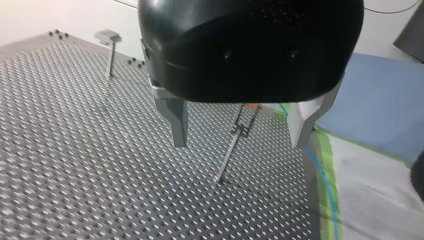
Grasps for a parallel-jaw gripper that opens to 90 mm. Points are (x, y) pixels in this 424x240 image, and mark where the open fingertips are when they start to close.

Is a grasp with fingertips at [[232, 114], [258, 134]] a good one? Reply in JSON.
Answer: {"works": true}

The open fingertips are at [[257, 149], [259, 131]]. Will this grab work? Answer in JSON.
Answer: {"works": false, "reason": "misses"}

